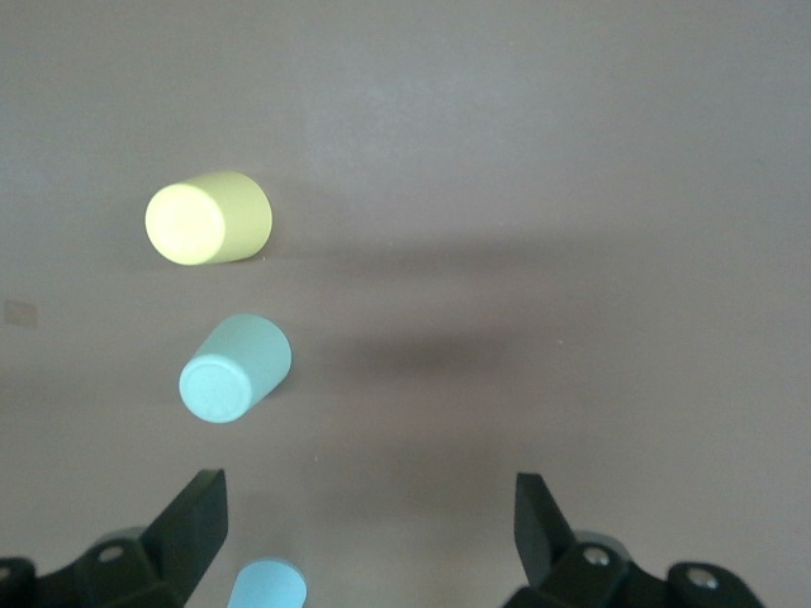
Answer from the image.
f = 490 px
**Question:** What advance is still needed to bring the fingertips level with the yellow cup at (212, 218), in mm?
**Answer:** 183mm

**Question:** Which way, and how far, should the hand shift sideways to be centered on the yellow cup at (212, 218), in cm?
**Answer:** left by 12.1cm

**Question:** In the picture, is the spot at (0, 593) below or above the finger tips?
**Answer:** below

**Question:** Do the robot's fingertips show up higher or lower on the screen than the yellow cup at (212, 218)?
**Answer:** lower

